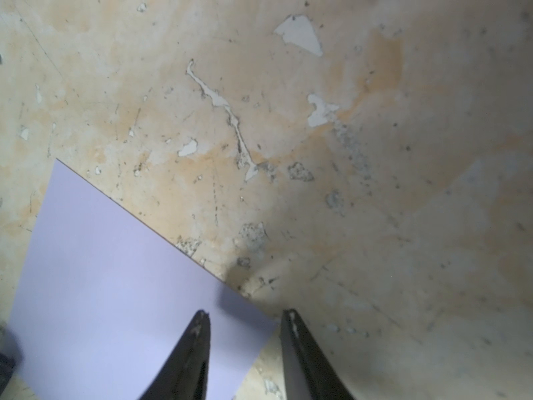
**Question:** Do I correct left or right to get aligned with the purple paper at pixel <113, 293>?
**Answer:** Left

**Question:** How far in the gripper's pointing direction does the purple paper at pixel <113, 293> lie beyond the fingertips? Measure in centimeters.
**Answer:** 2.7 centimeters

